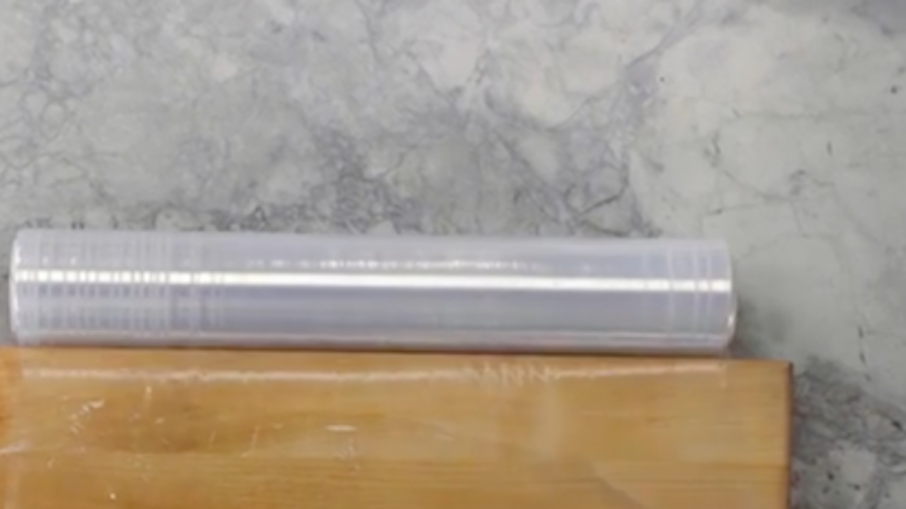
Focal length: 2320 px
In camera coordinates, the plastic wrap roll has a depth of 99.6 centimeters.
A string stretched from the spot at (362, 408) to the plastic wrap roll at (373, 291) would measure 5.1 centimeters.
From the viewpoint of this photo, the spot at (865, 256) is 106.1 centimeters away.
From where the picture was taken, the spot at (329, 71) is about 106.5 centimeters away.
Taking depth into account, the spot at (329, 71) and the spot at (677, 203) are 17.1 centimeters apart.
